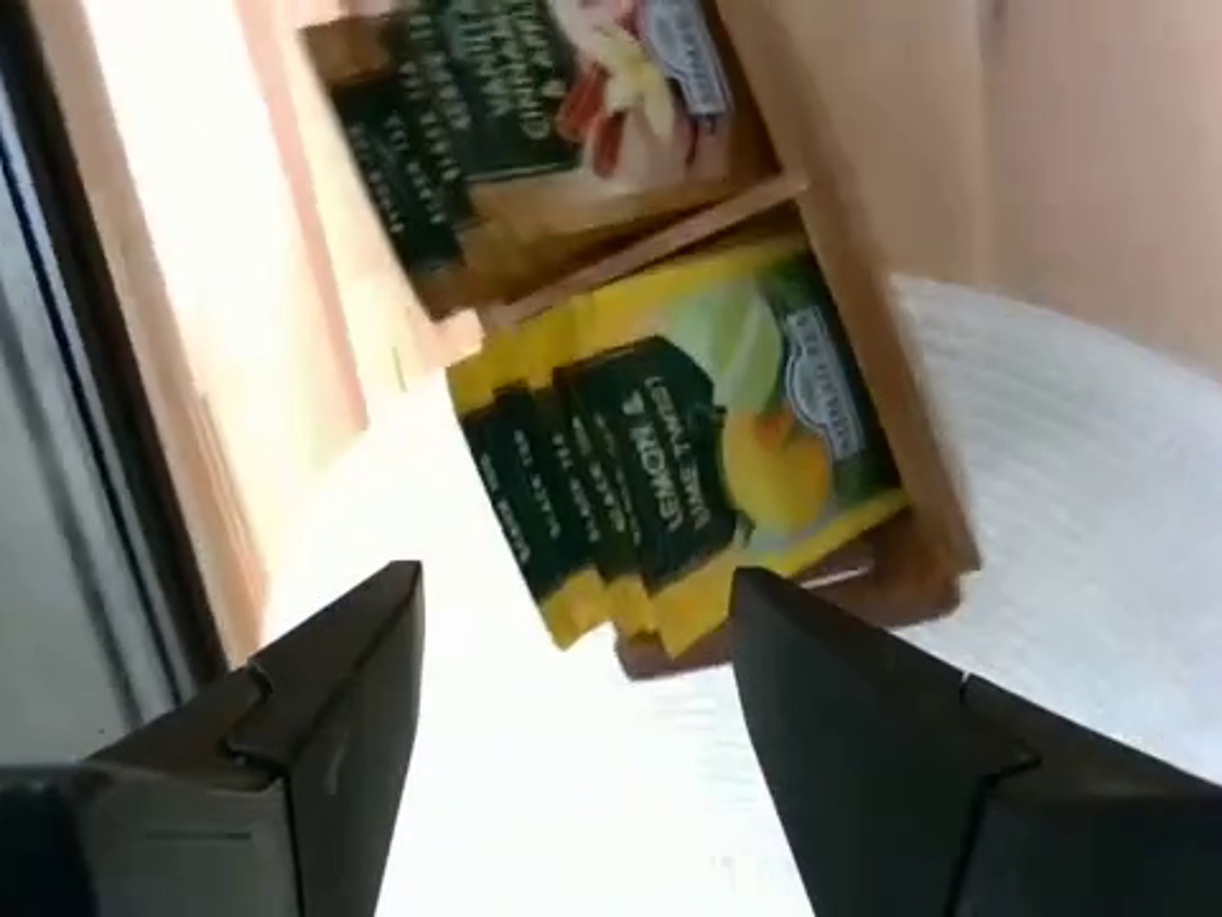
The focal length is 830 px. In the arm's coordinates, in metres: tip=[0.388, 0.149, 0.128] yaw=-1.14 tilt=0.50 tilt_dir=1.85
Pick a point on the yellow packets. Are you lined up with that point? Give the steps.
Yellow packets: pixel (678, 472)
Going straight down, the gripper lands at: (715, 491)
Error right in the picture ≈ -0.007 m
Error up in the picture ≈ 0.003 m
Picture right, in the arm's axes = (cos(yaw), sin(yaw)) = (cos(-1.14), sin(-1.14)) = (0.418, -0.909)
Picture up, in the arm's axes = (-sin(yaw), cos(yaw)) = (0.909, 0.418)
Move = error right · picture right + error up · picture up = -0.007 · (0.418, -0.909) + 0.003 · (0.909, 0.418) = (0.000, 0.008) m
New position = tip + move = (0.388, 0.149) + (0.000, 0.008) = (0.388, 0.157) m
Distance to move = √(0.000² + 0.008²) = 0.008 m
Lined up (within 0.02 m)? 0.008 < 0.02, so yes
